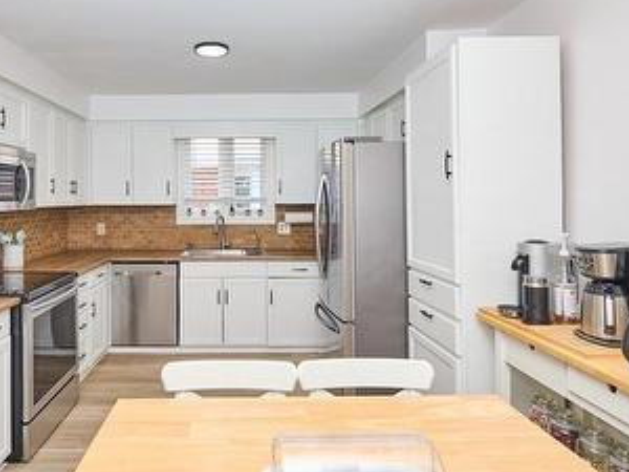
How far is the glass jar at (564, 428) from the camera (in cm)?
198.1
